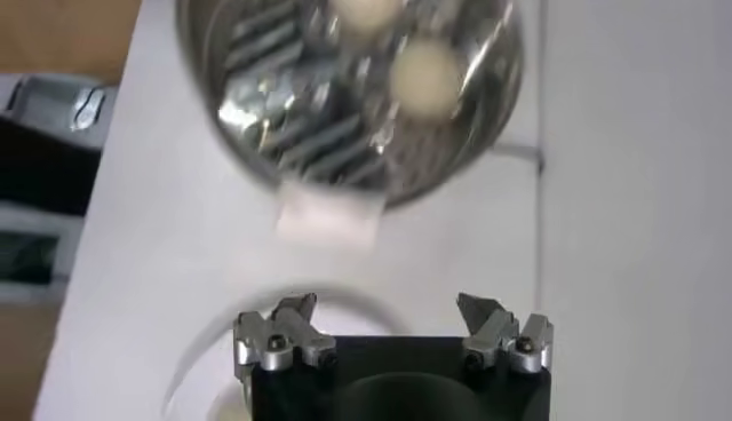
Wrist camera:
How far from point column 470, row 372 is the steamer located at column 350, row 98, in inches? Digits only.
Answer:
11.9
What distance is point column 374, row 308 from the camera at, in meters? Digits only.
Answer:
0.490
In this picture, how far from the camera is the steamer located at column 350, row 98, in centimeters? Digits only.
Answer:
38.2
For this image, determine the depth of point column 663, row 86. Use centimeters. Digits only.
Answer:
65.7
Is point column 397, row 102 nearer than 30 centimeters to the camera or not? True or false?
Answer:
false
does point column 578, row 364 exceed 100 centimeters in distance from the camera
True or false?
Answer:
false
